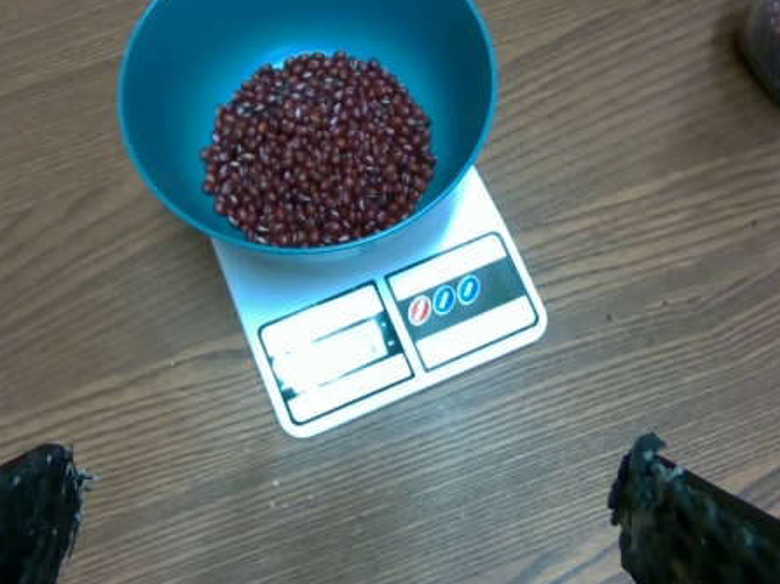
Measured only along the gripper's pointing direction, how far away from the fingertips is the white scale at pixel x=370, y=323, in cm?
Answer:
18.9
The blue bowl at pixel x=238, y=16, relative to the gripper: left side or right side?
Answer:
left
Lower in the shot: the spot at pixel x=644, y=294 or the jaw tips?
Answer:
the jaw tips
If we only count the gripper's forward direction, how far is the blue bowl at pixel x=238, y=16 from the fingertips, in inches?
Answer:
10.1
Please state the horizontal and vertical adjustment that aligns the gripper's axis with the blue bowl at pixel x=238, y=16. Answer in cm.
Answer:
6.1 left and 6.6 up
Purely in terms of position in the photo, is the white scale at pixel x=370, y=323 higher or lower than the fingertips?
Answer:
higher
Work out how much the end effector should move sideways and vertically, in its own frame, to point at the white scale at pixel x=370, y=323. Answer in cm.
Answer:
0.9 right and 8.1 down
